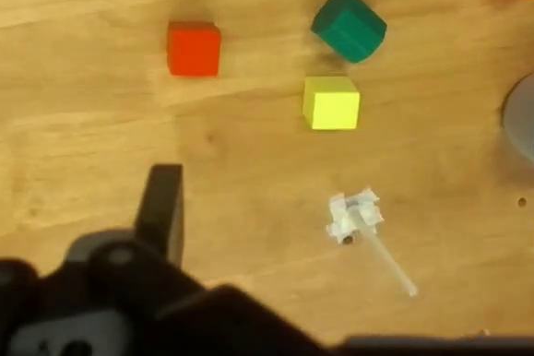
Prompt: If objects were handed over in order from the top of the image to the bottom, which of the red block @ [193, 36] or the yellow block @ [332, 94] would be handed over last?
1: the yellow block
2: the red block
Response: 1

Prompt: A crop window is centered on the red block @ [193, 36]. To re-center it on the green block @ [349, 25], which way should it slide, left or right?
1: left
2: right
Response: 2

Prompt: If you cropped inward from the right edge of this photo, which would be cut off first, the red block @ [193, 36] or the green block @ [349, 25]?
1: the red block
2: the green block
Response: 2

